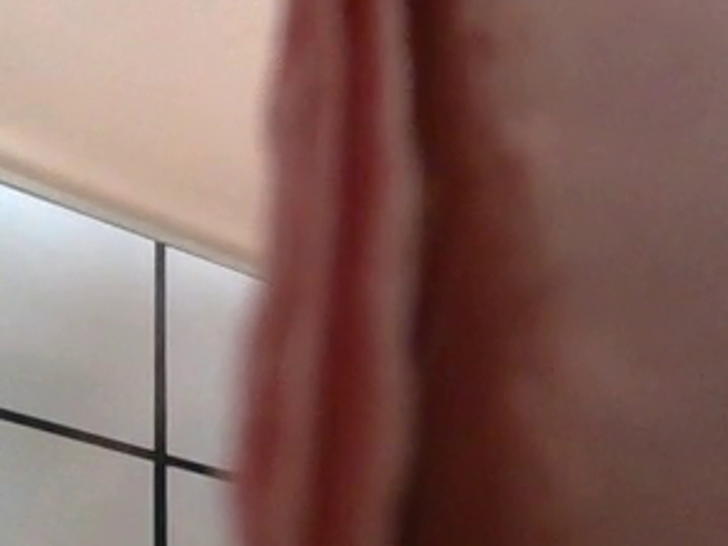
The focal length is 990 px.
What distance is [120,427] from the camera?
27.5 cm

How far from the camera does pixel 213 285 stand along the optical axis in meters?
0.348

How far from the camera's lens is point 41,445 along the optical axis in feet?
0.835

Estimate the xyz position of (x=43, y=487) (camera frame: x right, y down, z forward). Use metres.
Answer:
(-0.082, 0.055, 0.245)

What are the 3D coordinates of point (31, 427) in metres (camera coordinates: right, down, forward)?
(-0.089, 0.041, 0.257)

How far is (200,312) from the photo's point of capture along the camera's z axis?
0.332m

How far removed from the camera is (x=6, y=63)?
0.335 metres

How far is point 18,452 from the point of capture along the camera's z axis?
24.8 cm

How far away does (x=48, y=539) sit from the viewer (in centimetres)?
23.5

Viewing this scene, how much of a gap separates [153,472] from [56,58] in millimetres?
153

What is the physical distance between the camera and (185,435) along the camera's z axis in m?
0.286

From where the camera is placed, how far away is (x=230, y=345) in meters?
0.327

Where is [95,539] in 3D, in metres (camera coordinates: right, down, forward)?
(-0.068, 0.068, 0.242)
